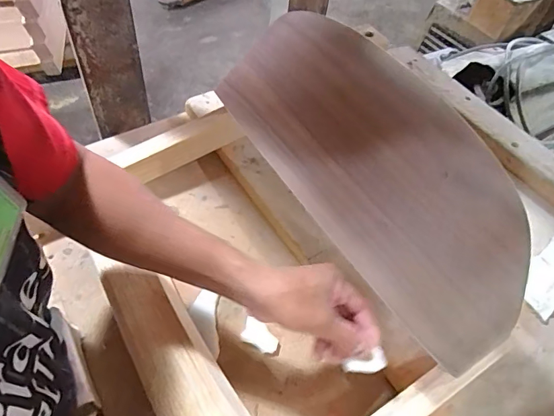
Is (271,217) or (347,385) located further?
(271,217)

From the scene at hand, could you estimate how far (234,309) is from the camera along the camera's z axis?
1.919ft

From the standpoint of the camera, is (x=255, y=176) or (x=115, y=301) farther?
(x=255, y=176)

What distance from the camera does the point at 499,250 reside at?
0.364 metres

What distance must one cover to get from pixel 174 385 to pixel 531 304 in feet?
1.569

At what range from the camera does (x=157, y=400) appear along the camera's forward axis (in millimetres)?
473

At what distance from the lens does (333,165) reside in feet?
1.376

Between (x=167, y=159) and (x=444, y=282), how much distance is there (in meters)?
0.461

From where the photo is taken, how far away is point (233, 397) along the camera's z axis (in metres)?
0.478

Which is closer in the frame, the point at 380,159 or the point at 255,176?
the point at 380,159

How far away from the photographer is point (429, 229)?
374 millimetres

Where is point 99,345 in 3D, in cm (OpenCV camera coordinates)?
(-22.6, 17.3, 54.3)

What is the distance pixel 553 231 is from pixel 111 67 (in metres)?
0.758

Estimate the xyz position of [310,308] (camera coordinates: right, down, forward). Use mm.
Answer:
(31, 94, 404)

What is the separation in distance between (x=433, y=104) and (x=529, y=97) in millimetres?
921

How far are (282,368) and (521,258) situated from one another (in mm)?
312

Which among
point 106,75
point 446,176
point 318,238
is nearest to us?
point 446,176

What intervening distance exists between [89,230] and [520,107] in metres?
1.077

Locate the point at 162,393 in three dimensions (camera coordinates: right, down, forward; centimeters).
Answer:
(-12.5, 20.1, 47.2)

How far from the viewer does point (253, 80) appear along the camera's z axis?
0.518 metres

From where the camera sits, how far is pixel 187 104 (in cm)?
78.6

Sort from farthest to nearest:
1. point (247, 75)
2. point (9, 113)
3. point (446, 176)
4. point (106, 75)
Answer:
point (106, 75) > point (247, 75) > point (446, 176) > point (9, 113)

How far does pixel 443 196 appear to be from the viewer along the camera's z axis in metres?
0.366
